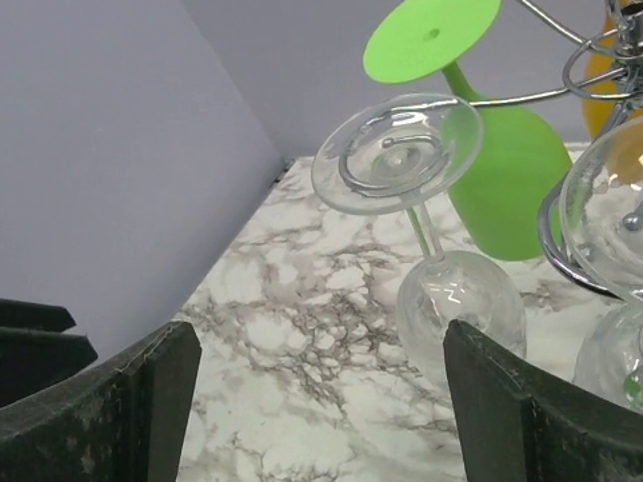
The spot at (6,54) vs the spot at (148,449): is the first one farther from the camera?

yes

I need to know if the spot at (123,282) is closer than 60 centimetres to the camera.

no

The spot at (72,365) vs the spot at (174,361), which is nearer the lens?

spot at (174,361)

